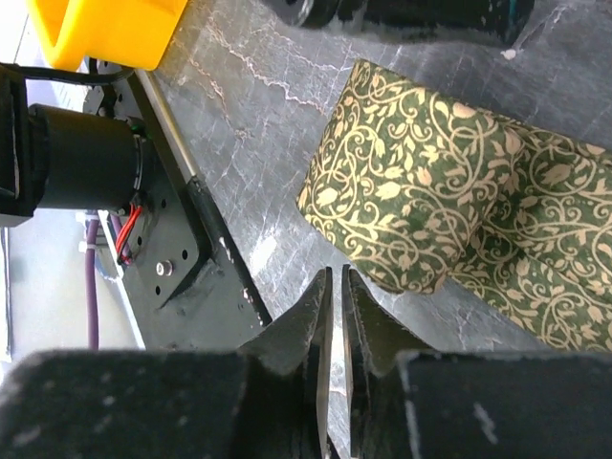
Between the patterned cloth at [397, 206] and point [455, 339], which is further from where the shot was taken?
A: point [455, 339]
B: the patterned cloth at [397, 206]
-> A
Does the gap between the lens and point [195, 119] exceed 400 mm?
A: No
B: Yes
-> A
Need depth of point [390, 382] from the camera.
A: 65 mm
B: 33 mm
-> B
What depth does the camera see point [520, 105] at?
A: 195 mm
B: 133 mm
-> B
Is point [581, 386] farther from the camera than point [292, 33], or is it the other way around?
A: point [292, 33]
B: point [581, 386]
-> A
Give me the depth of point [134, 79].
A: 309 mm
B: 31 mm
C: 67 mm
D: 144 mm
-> A
